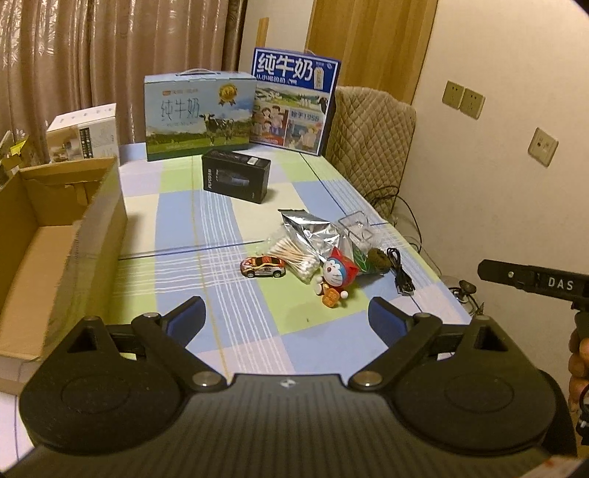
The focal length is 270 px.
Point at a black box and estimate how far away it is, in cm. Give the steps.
Location: (230, 173)
Edge pixels: (229, 195), (238, 153)
Apparent span = sqrt((238 - 229)^2 + (195 - 153)^2) = 43 px
Physical span: about 8.4 cm
Depth = focal length * physical span / apparent span = 270 * 8.4 / 43 = 52.7 cm
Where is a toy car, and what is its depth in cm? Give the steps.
Location: (264, 266)
Edge pixels: (240, 267), (285, 266)
Apparent span = sqrt((285 - 240)^2 + (267 - 266)^2) = 45 px
Physical span: about 6.4 cm
Depth = focal length * physical span / apparent span = 270 * 6.4 / 45 = 38.4 cm
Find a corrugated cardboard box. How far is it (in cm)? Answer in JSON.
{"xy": [84, 133], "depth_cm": 45.5}
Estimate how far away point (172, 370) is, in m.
0.06
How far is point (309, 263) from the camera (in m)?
0.39
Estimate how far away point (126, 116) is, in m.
1.25
